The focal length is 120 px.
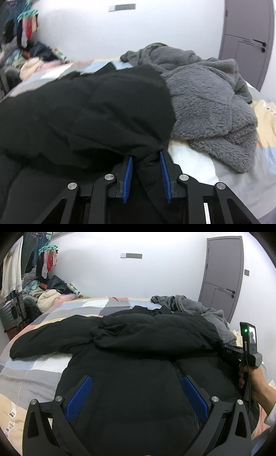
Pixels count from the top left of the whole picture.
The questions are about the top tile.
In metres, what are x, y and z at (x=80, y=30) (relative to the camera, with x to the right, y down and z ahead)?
(-0.809, -1.136, 1.301)

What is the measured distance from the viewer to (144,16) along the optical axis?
1.215 metres

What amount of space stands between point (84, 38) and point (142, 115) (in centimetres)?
178.9

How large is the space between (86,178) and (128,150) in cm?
5.5

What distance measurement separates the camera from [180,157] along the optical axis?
0.604 feet

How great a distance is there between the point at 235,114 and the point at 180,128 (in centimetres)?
10.4

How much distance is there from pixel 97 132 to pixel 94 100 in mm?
35

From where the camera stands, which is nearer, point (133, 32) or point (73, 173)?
point (73, 173)

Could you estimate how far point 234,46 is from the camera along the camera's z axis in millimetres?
1035

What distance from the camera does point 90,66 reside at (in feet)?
2.050

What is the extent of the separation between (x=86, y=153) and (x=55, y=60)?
73.46 inches

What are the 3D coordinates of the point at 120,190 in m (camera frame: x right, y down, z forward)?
(-0.011, 0.047, 0.064)

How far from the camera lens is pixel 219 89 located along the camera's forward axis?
0.204 metres

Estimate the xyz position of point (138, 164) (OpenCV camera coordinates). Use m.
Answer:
(0.001, 0.048, 0.105)

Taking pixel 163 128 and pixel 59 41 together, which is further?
pixel 59 41

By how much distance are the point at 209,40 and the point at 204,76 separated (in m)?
1.654

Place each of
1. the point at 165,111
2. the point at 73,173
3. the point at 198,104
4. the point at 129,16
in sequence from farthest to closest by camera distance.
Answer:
the point at 129,16 → the point at 198,104 → the point at 165,111 → the point at 73,173

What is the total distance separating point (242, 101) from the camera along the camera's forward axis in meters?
0.190

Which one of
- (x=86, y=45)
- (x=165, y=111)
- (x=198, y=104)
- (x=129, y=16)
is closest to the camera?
(x=165, y=111)

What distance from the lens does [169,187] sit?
2.52 inches

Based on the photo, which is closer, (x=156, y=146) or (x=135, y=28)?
(x=156, y=146)

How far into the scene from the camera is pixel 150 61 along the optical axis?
1.367 feet

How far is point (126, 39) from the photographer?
141.8cm
